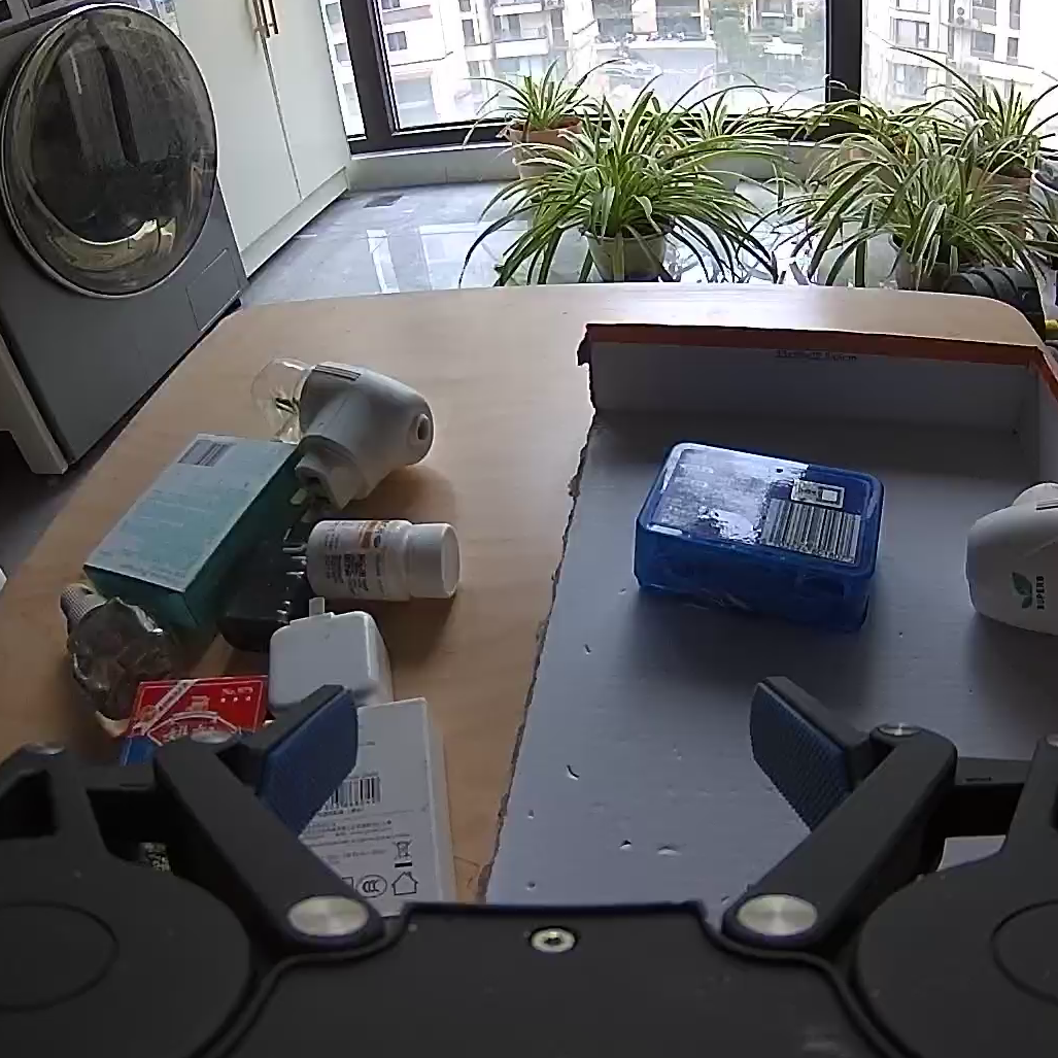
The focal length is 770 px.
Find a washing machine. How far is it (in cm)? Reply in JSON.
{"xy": [73, 199], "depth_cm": 88.4}
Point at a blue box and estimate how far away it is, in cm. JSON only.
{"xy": [754, 534], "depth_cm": 25.6}
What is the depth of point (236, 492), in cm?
31.2
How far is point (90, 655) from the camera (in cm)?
25.4
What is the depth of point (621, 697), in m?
0.251
